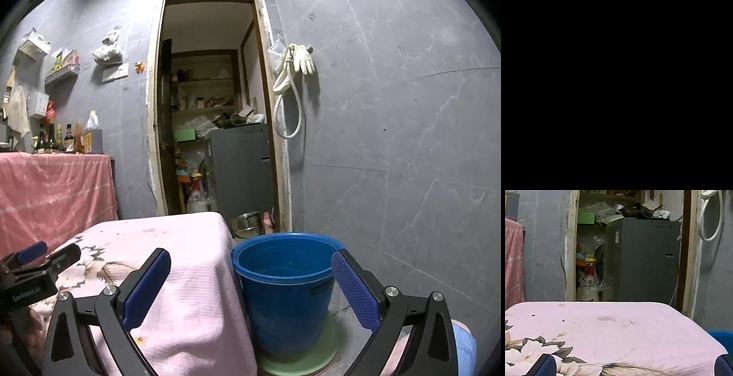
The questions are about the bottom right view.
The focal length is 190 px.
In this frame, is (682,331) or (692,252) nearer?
(682,331)

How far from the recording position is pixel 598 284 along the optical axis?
1.904 meters

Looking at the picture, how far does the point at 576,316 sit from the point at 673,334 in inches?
8.40

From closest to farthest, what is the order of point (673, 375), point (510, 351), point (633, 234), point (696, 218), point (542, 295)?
point (673, 375) → point (510, 351) → point (542, 295) → point (696, 218) → point (633, 234)

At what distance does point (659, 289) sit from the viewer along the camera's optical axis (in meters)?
1.455

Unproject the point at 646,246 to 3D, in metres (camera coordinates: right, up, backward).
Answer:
(0.200, 0.272, -1.368)

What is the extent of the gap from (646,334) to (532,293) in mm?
719

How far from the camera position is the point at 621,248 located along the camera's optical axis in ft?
4.354

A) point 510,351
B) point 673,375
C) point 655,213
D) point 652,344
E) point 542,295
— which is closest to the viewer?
point 673,375

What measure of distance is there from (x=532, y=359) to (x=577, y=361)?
0.065 metres

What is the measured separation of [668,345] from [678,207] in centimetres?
150.6

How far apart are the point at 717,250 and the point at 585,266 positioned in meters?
1.227

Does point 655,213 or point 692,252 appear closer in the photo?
point 692,252

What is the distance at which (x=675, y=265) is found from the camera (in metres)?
1.467

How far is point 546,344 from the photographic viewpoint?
0.274 meters

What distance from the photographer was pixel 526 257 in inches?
32.46

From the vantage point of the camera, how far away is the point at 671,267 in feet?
4.786

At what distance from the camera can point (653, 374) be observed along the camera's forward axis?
0.702 feet

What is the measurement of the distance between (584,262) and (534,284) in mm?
919

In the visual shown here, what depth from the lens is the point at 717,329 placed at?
1.005 meters

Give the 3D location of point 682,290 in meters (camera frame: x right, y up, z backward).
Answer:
(0.407, -0.043, -1.161)

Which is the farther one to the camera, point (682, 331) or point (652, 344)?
point (682, 331)

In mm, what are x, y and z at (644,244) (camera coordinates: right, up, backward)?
(183, 282, -1360)
